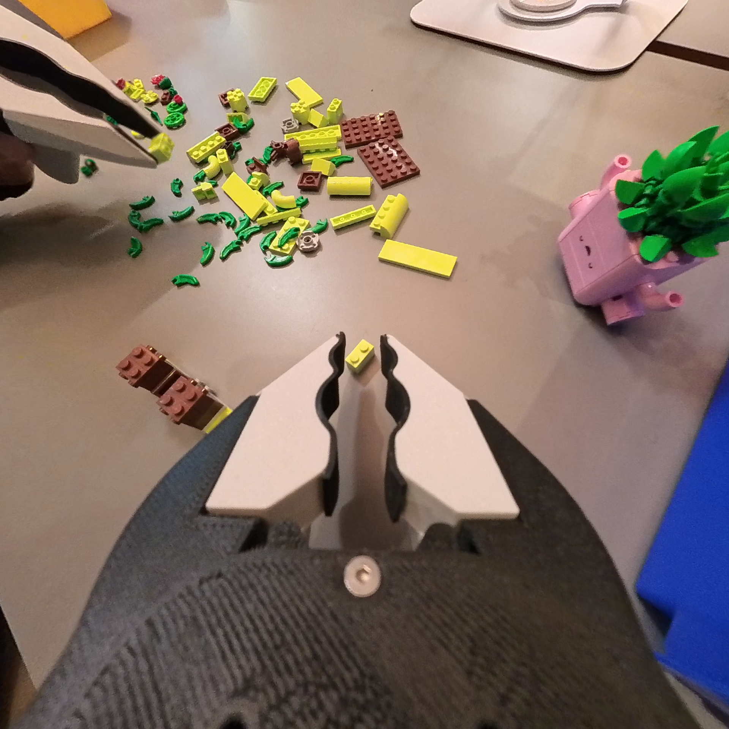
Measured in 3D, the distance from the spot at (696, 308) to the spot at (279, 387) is 22.5 cm.
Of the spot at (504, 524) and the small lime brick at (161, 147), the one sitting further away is the small lime brick at (161, 147).
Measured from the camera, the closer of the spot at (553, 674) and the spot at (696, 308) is the spot at (553, 674).
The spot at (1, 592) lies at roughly 14.4 cm from the camera.
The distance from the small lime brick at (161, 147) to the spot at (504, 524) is 26.6 cm.
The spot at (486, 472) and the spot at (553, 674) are 3.5 cm apart.
